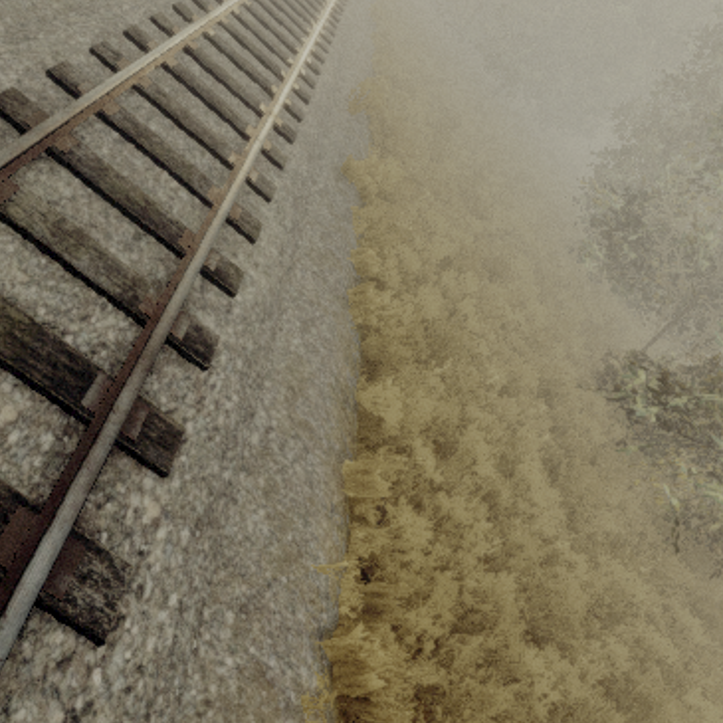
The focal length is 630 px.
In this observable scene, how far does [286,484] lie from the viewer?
4.85 metres

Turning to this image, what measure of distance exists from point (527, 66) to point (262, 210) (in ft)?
106

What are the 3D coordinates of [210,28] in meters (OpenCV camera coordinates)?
(-2.24, -4.98, 8.65)

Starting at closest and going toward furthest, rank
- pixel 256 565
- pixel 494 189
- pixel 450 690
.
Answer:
pixel 256 565 → pixel 450 690 → pixel 494 189

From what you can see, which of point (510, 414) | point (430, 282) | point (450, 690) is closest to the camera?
point (450, 690)

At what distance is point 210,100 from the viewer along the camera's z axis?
7.23 meters

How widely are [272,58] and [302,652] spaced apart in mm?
9276

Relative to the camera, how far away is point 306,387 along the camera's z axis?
5.73 metres

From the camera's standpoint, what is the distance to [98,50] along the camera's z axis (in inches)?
232

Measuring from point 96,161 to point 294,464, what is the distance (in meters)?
2.96

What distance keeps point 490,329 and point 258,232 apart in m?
5.60

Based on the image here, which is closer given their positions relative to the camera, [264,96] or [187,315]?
[187,315]

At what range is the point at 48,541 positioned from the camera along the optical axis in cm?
285

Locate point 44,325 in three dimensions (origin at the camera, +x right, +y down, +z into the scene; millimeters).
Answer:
(-1963, -221, 3703)

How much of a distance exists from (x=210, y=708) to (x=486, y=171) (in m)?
17.2

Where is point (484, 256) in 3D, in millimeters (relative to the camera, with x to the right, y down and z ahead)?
(2527, -2301, 13697)

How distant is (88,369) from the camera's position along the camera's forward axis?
3725mm

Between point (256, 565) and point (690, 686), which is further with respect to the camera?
point (690, 686)

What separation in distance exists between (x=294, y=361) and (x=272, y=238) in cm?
151

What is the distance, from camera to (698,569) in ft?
36.4

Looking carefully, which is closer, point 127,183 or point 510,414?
point 127,183

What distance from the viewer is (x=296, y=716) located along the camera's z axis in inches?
155

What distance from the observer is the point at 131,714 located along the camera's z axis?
10.0ft
